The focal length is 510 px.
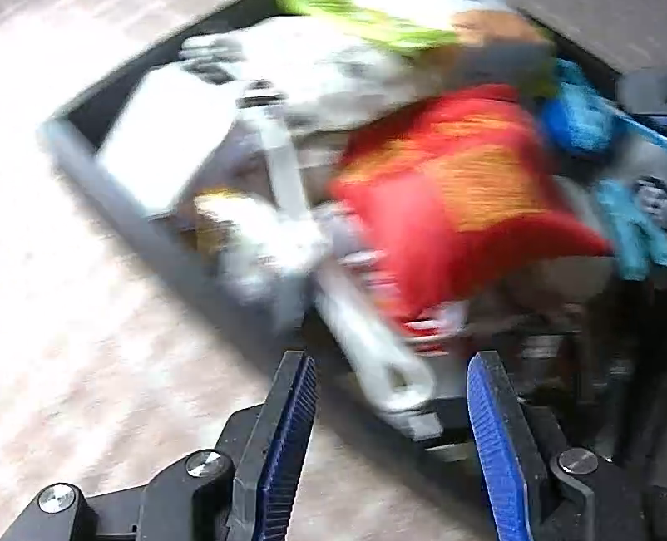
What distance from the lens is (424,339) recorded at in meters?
0.204

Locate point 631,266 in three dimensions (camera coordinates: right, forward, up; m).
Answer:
(0.148, 0.226, 0.000)

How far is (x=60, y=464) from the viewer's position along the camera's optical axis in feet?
0.681

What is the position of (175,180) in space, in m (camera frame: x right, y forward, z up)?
(-0.075, 0.231, 0.041)

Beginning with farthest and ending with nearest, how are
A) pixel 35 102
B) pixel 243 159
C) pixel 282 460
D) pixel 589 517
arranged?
pixel 35 102 → pixel 243 159 → pixel 282 460 → pixel 589 517

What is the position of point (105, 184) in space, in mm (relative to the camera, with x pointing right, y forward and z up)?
(-110, 226, 39)

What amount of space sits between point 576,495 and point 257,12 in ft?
1.093

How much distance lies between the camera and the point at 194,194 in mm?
237

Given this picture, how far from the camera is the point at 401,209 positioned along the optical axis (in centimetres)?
19.3

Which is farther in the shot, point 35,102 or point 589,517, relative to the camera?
point 35,102

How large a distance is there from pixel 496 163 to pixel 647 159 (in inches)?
5.02

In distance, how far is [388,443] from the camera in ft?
0.609

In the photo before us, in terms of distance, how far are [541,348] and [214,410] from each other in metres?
0.150

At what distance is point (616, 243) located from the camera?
231 mm

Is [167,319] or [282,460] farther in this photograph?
[167,319]

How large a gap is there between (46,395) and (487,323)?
21.4cm

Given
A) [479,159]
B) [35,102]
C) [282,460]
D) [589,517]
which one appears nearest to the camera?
[589,517]

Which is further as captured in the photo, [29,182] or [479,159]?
[29,182]

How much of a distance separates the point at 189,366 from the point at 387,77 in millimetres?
167

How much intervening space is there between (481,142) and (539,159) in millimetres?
29

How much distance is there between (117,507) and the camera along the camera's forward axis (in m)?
0.076

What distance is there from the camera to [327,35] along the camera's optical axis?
244mm

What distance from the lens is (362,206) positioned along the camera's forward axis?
21.0 cm
